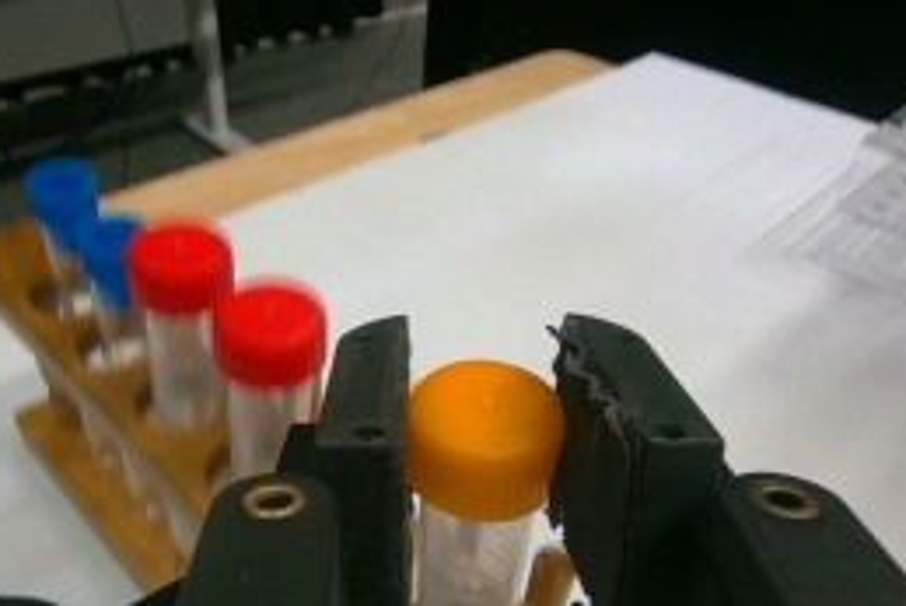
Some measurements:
For the orange cap at <480, 404> to get to the blue cap at <61, 176>, it must be dragged across the image to the left.
Against the orange cap at <480, 404>, in depth from the camera, the blue cap at <61, 176> is farther.
Toward the orange cap at <480, 404>, the blue cap at <61, 176> must move in the image in this vertical direction: down.
